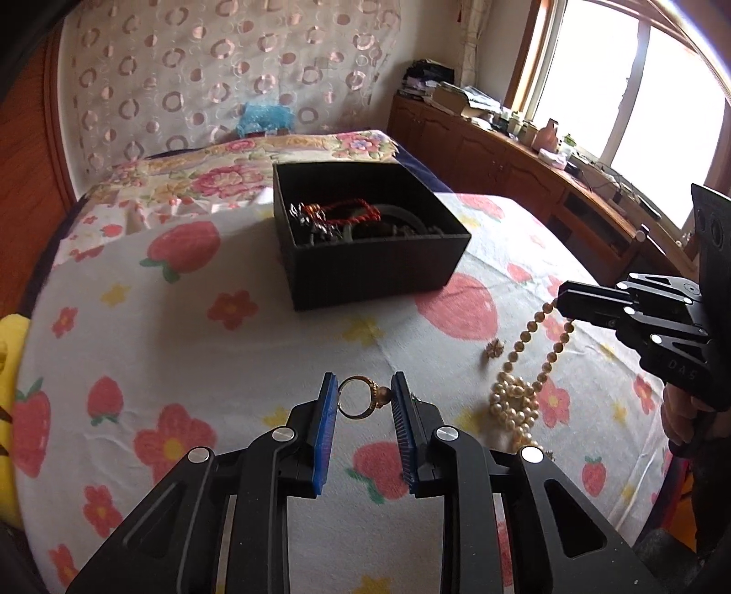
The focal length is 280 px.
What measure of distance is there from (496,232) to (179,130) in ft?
6.548

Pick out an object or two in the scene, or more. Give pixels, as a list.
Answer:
- strand (518, 391)
- red cord bracelet (347, 213)
- black open box (366, 233)
- gold ring (361, 399)

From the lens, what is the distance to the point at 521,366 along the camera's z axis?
0.194 meters

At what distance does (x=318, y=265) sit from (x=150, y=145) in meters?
2.050

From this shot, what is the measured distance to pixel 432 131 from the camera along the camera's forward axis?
1558mm

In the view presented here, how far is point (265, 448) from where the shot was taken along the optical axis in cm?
7.0

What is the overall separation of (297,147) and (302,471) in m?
1.286

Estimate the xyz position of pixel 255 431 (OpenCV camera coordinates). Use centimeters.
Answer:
(-6.0, 6.6, 13.5)

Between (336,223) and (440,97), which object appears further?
(440,97)

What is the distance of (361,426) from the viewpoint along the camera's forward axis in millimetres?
148

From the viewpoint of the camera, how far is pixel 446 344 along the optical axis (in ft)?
0.639

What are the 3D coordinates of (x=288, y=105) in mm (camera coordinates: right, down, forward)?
(-527, -1420, 1511)

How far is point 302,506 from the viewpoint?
0.376ft

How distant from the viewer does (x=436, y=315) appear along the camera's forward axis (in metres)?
0.210

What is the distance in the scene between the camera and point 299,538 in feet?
0.337

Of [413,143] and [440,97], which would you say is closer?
[440,97]

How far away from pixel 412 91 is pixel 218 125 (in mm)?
1414

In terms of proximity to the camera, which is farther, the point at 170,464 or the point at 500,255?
the point at 500,255
